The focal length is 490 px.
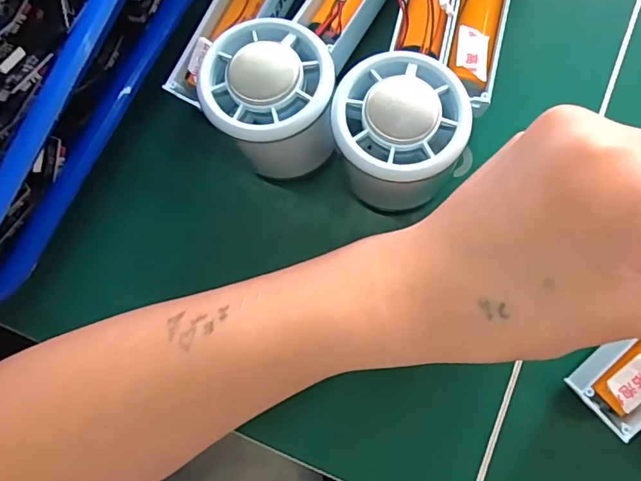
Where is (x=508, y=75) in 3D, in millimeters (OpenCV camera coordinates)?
(102, -89, 251)

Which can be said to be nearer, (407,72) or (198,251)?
(407,72)

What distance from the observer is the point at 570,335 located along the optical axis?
15.5cm

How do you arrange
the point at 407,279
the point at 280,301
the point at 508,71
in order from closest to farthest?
the point at 407,279, the point at 280,301, the point at 508,71

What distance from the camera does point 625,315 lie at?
0.152 metres

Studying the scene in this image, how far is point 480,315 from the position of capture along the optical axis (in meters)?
0.155

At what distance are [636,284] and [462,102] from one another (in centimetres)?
9.5

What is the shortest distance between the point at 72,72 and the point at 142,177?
62 mm

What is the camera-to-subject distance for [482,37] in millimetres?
222

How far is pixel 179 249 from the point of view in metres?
0.273

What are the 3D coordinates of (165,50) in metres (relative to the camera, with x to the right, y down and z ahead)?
(-0.077, -0.096, 0.249)

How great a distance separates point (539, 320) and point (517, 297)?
1.1cm

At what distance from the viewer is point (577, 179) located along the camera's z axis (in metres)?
0.129

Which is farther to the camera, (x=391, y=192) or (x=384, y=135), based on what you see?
(x=391, y=192)

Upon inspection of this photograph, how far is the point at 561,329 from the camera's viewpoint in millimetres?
153

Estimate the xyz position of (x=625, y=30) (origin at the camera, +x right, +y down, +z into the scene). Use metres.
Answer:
(0.167, -0.114, 0.244)

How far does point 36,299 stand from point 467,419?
217mm

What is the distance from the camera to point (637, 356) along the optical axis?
20.1cm

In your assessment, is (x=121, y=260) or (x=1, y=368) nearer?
(x=1, y=368)

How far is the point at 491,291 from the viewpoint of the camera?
6.03 inches

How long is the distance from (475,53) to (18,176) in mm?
208

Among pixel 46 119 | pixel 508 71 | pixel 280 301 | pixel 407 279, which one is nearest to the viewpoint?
pixel 407 279
